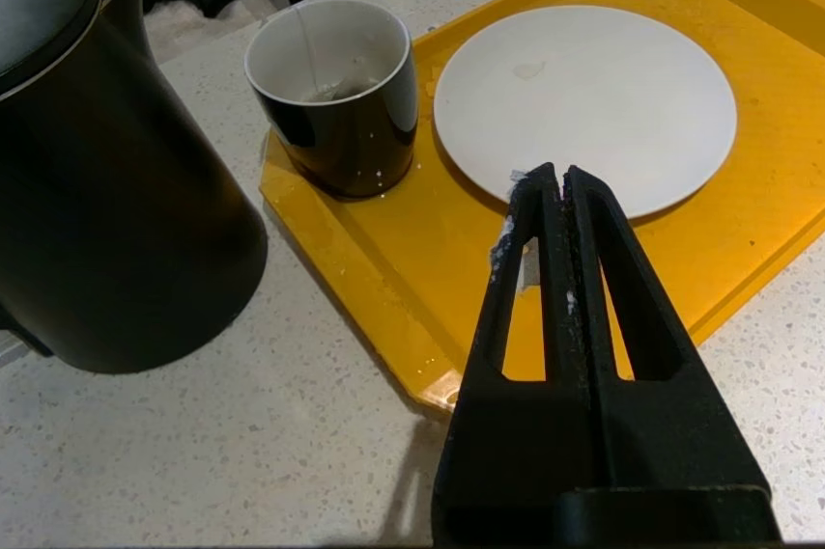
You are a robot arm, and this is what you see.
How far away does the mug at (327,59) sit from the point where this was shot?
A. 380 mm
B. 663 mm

A.

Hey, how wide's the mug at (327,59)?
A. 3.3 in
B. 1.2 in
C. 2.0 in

A.

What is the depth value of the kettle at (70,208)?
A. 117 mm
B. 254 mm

B.

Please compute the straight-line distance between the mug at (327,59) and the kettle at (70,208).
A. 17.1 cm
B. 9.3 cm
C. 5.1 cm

A.

